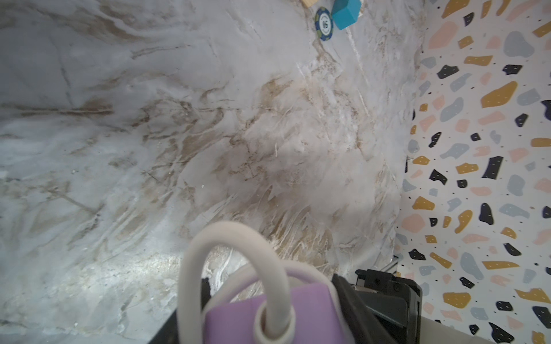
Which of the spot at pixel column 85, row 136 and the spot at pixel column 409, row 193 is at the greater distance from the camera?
the spot at pixel column 409, row 193

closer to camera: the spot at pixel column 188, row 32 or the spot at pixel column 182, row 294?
the spot at pixel column 182, row 294

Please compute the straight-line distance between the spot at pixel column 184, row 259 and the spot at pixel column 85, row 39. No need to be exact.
approx. 187 millimeters

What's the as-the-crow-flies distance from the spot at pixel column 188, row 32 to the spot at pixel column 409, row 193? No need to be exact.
approx. 692 millimeters

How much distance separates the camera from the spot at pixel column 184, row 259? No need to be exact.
approx. 67 millimeters

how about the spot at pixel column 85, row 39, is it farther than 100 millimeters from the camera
yep

